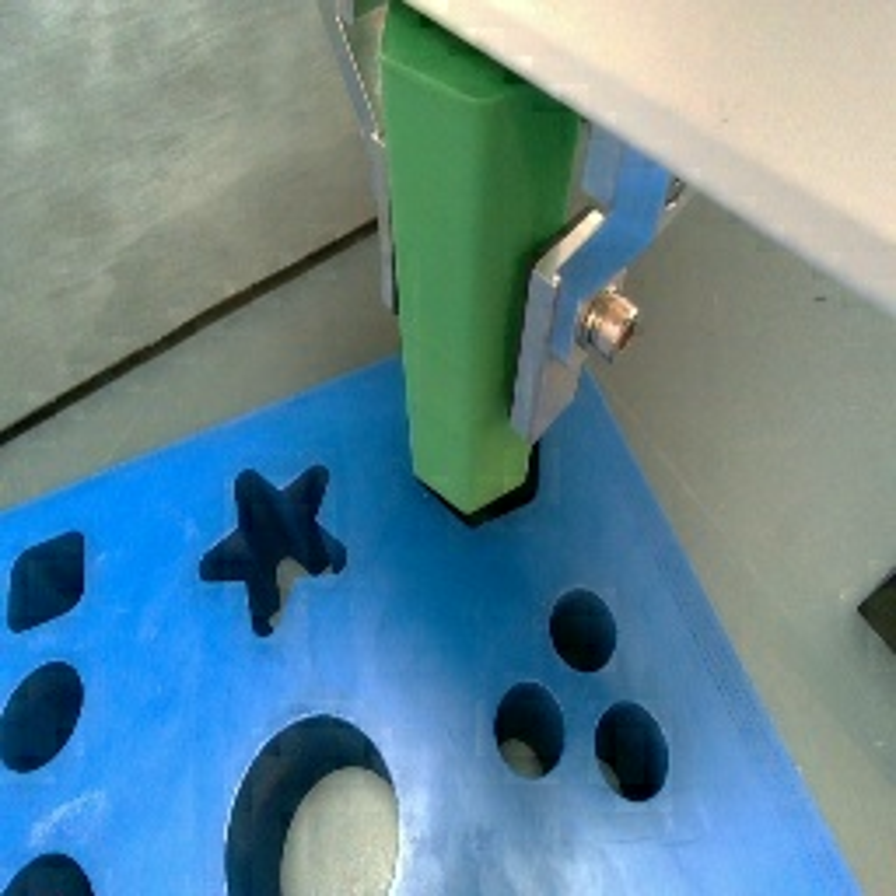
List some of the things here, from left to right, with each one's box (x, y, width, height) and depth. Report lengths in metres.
- blue shape sorter board: [0, 360, 858, 536]; 0.149 m
- black object: [0, 662, 84, 112]; 0.161 m
- black object: [7, 532, 77, 102]; 0.180 m

